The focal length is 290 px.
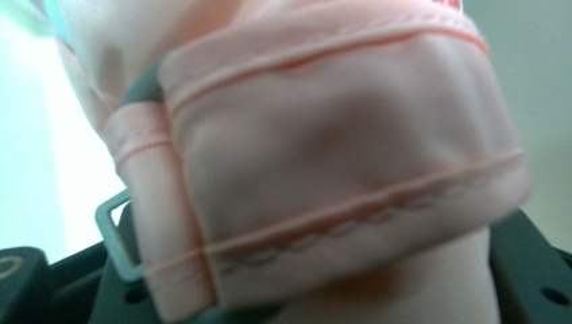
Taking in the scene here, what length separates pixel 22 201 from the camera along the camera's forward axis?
16.7cm

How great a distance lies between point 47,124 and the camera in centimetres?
17.6

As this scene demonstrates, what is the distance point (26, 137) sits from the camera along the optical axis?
6.81 inches

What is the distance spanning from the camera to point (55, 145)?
0.17m

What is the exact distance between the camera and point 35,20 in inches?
7.29

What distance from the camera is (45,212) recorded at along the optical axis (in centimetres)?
16.8

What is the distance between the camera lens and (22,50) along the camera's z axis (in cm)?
18.1

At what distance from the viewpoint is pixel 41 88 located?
0.18m

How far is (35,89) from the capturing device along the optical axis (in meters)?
0.18
